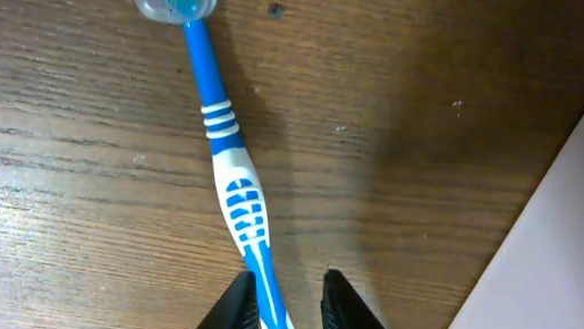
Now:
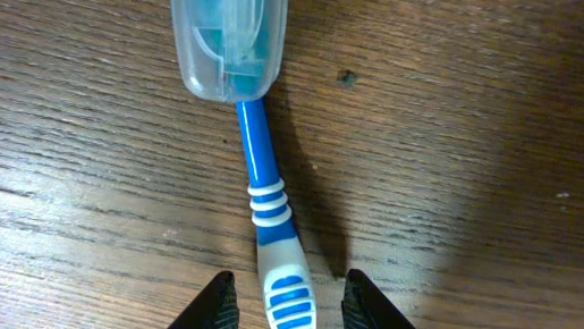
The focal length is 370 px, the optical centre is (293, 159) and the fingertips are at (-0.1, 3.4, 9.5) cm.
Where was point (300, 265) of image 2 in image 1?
[250, 170]
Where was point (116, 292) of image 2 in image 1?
[96, 217]
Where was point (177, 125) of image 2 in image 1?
[138, 59]
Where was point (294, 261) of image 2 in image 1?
[244, 167]
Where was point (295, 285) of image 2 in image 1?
[246, 187]
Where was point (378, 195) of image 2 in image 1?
[311, 112]
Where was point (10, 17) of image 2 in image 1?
out of view
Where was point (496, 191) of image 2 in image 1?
[405, 103]
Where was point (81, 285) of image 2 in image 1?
[63, 213]
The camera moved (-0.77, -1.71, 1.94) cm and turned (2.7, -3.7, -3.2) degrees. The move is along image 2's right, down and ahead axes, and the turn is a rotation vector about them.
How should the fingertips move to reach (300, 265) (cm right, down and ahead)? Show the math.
Match in image 1: (250, 170)
Lens distortion: small
Corrected for the turn = (250, 170) rotated by (-2.7, 3.7, 3.2) degrees = (273, 186)
Disparity in y = 186 - 265 = -79 px
Pixels from centre = 186 - 159 = 27 px
Depth = (focal length * move down - pixels from centre * move ahead) / disparity = (370 * (-1.71) - 27 * 1.94) / (-79) = (-632.7 - 52.38) / (-79) = -685.08 / (-79) = 8.7 cm
Right of the camera = (x - centre x) * depth / focal length = (300 - 293) * 8.7 / 370 = 0.2 cm
Down from the camera = (y - centre y) * depth / focal length = (265 - 159) * 8.7 / 370 = 2.5 cm
Offset = (right, down, depth) - fingertips = (0.2, 2.5, 8.7) - (-0.1, 3.4, 9.5) = (0.3, -0.9, -0.8) cm
Between the fingers? maybe
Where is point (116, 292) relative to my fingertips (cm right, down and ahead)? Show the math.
Match in image 1: (96, 217)
Lens distortion: small
Corrected for the turn = (96, 217) rotated by (-2.7, 3.7, 3.2) degrees = (121, 223)
Disparity in y = 223 - 292 = -69 px
Pixels from centre = 223 - 159 = 64 px
Depth = (focal length * move down - pixels from centre * move ahead) / disparity = (370 * (-1.71) - 64 * 1.94) / (-69) = (-632.7 - 124.16) / (-69) = -756.86 / (-69) = 11.0 cm
Right of the camera = (x - centre x) * depth / focal length = (116 - 293) * 11.0 / 370 = -5.3 cm
Down from the camera = (y - centre y) * depth / focal length = (292 - 159) * 11.0 / 370 = 4.0 cm
Offset = (right, down, depth) - fingertips = (-5.3, 4.0, 11.0) - (-0.1, 3.4, 9.5) = (-5.2, 0.6, 1.5) cm
Between the fingers? no
